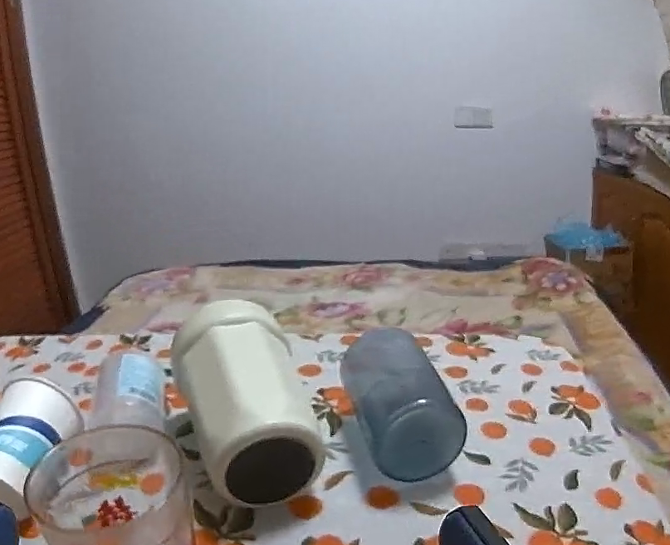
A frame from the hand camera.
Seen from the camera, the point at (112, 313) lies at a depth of 122 cm.
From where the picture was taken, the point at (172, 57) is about 206 cm away.
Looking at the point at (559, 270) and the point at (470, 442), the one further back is the point at (559, 270).
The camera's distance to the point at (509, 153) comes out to 218 cm.
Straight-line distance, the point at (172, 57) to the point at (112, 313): 137 cm.
